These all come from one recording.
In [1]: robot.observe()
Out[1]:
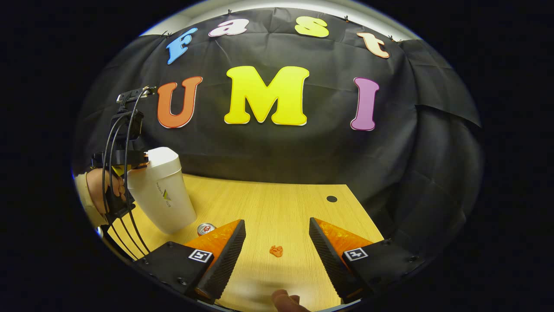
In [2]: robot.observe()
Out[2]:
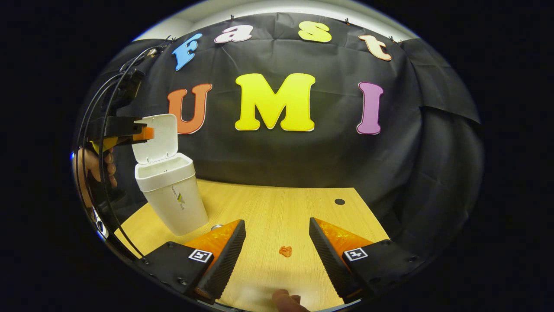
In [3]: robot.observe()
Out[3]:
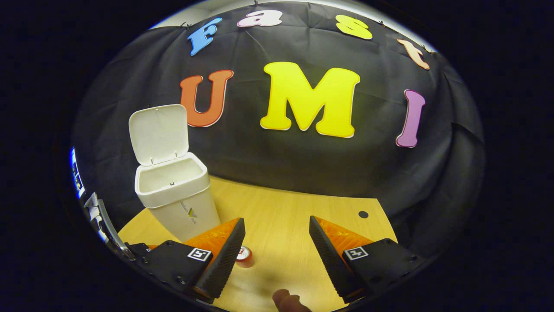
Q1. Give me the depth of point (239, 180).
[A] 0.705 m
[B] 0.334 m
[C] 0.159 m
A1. A

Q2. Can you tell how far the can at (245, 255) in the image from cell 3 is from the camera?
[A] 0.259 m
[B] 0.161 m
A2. A

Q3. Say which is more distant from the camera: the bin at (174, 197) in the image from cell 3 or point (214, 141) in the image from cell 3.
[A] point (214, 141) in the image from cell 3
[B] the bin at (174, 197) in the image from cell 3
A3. A

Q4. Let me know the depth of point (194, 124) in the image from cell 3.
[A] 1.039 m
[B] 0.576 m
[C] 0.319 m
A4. B

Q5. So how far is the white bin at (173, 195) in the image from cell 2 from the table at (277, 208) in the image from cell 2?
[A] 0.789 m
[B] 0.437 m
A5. B

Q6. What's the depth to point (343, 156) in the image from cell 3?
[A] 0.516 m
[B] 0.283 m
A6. A

